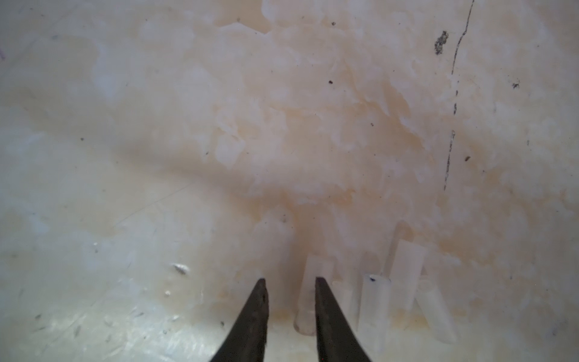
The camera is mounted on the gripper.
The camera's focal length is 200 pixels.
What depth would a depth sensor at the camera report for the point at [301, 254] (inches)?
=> 4.7 inches
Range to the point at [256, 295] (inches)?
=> 3.2 inches
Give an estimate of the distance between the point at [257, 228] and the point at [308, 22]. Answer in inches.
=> 4.8 inches
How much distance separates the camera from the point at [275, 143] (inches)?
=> 4.7 inches
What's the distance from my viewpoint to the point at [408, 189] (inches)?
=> 5.4 inches
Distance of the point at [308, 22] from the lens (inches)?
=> 5.0 inches
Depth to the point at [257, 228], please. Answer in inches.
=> 4.5 inches
